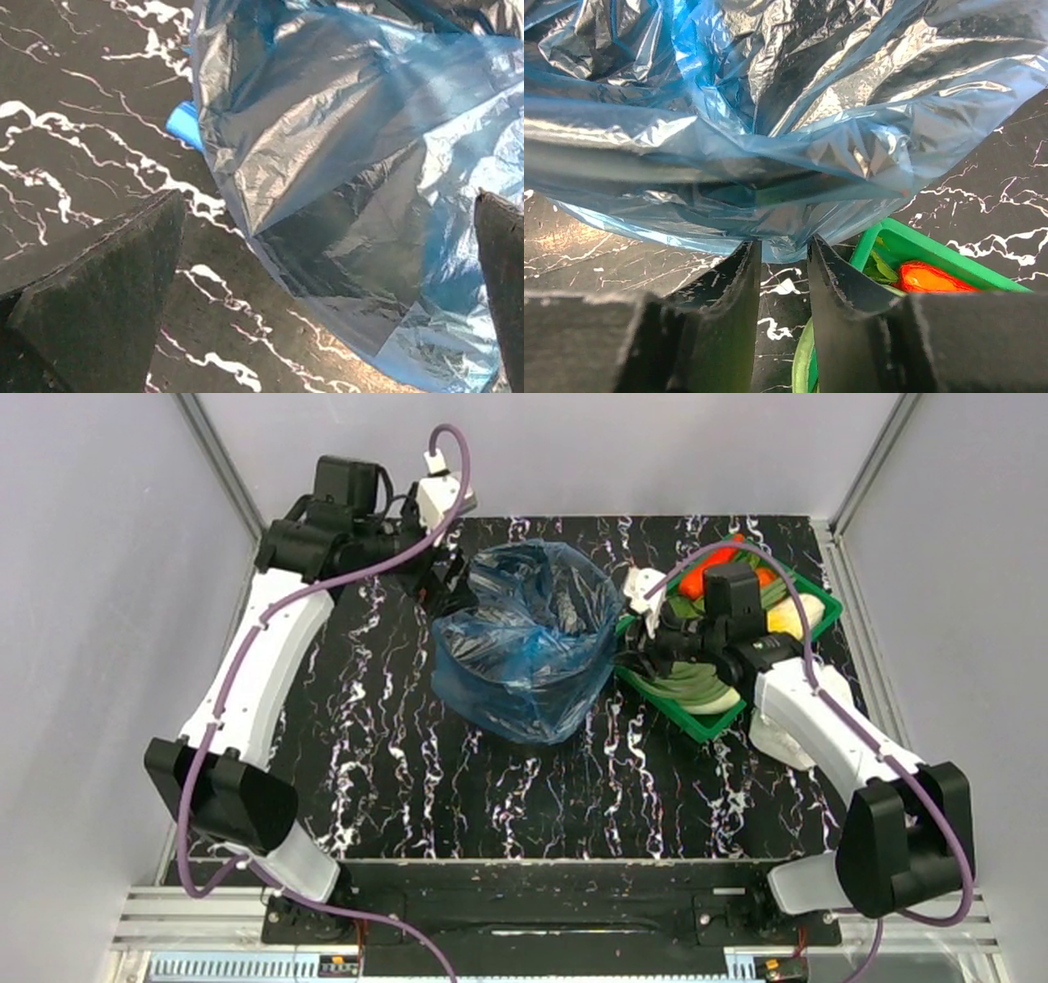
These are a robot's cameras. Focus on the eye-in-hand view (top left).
Q1. How far off is the bag near column 436, row 82 from whoever took this picture (centimetres)?
A1. 18.1 cm.

Q2. does the gripper need to shift left to line up with the bag near column 436, row 82
A2. No.

